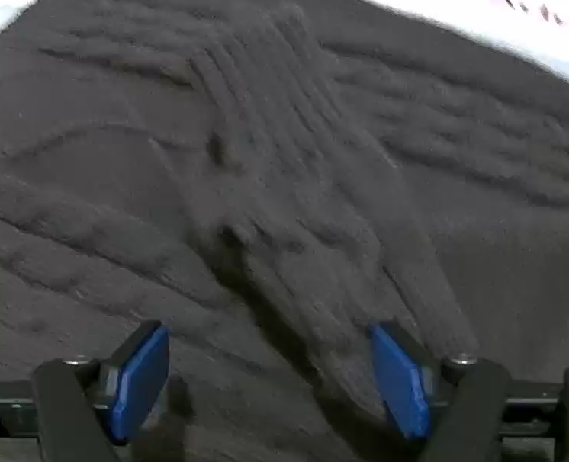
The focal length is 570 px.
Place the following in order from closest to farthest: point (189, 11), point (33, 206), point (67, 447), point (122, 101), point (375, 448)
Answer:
point (67, 447)
point (375, 448)
point (33, 206)
point (122, 101)
point (189, 11)

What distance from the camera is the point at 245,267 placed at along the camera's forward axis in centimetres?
19.7

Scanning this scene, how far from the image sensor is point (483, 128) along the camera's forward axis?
27.7 cm

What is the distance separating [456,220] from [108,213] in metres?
0.144

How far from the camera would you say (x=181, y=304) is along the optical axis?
20.3 centimetres

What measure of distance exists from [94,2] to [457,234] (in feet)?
0.909

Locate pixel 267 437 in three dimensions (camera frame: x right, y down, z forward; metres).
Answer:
(-0.005, 0.063, 0.169)

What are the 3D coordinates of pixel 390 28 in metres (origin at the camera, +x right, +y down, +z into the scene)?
(0.064, -0.119, 0.323)

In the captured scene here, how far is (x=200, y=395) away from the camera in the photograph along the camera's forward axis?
0.179m

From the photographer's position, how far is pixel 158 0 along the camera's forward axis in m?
0.346

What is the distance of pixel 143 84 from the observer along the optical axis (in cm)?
29.0

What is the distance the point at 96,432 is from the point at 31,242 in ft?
0.543

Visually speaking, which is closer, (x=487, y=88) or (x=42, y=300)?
(x=42, y=300)

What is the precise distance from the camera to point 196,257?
0.214 m

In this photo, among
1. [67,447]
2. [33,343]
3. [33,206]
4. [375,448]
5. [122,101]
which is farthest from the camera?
[122,101]

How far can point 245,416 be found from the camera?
0.174 meters

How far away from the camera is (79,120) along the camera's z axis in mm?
265

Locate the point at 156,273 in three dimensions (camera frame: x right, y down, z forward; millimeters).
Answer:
(-48, 16, 214)

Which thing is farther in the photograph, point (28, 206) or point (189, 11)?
point (189, 11)

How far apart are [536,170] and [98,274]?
0.656 ft

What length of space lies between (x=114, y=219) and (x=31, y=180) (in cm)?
5.0

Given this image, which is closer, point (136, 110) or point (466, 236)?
point (466, 236)

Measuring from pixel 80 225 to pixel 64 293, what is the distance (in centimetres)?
3.1
